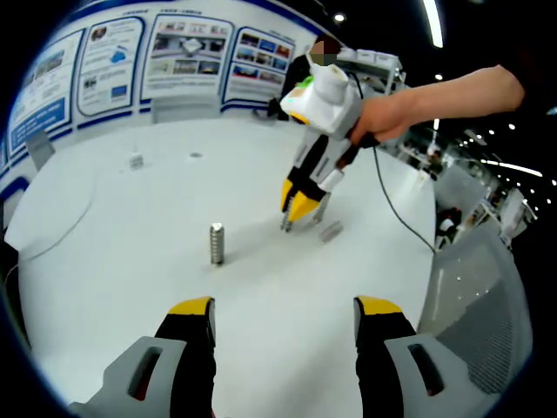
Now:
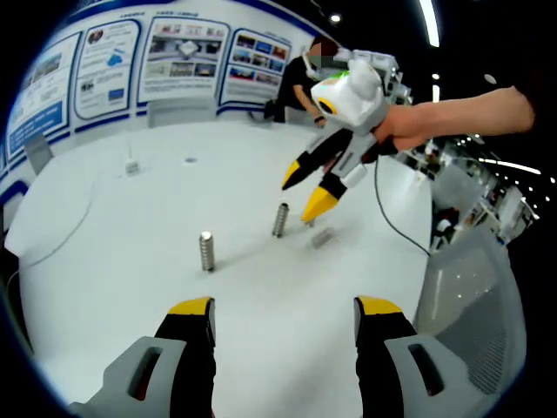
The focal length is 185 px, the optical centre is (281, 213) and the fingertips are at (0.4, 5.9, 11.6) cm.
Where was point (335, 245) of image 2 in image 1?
[342, 240]
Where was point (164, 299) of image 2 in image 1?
[169, 294]
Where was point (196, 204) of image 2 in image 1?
[202, 197]
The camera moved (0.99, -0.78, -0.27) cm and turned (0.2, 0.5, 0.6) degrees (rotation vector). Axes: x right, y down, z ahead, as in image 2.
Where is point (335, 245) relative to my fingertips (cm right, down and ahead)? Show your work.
Same point in image 1: (342, 240)
Lens distortion: small
Corrected for the turn = (342, 240) rotated by (-0.2, -0.5, -0.6) degrees = (341, 240)
Parallax in x = 341 - 335 = 6 px, too small to triangulate
Depth ~ 29.7 cm
Right of the camera ~ 8.9 cm
Down from the camera ~ 5.3 cm
From the fingertips = (right, down, depth) - fingertips = (8.9, 5.3, 29.7) - (0.4, 5.9, 11.6) = (8.5, -0.6, 18.1) cm
Would the fingertips close on that exact spot? no
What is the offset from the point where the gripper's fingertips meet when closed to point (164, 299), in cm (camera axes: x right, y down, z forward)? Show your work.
Same point in image 1: (169, 294)
Lens distortion: too large to triangulate
Depth ~ 15.9 cm
Right of the camera ~ -13.1 cm
Down from the camera ~ 9.5 cm
From the fingertips = (right, down, depth) - fingertips = (-13.1, 9.5, 15.9) - (0.4, 5.9, 11.6) = (-13.5, 3.6, 4.3) cm
Would the fingertips close on that exact spot? no
